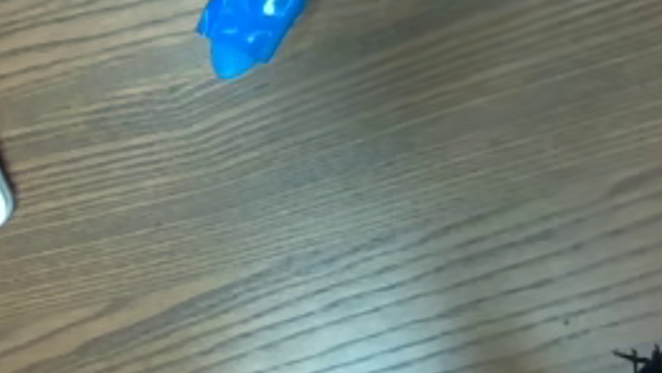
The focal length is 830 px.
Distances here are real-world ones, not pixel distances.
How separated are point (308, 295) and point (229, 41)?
155 millimetres

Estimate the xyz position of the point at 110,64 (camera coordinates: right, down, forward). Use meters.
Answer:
(-0.097, -0.053, 0.349)

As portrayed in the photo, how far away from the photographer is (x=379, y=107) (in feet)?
1.159

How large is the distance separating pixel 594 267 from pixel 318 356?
128 mm

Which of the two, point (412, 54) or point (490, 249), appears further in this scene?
point (490, 249)

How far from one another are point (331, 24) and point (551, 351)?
0.581 feet

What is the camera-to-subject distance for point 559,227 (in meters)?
0.370

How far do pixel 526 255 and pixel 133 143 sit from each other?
0.179 m

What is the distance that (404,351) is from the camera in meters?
0.392

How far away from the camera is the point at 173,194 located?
369 mm

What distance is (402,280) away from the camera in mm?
380

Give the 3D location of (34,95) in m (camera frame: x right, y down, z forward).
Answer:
(-0.133, -0.041, 0.354)

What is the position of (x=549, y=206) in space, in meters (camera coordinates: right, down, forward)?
(0.091, 0.007, 0.367)

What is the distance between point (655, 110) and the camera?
0.351 m

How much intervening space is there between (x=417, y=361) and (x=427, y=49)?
5.70 inches

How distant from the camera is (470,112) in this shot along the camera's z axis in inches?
13.91

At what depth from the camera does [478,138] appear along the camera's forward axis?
1.171 feet

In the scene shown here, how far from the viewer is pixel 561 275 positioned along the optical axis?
377mm

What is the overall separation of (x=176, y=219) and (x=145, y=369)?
80mm

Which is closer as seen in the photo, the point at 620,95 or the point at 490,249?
the point at 620,95

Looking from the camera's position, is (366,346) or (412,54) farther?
(366,346)
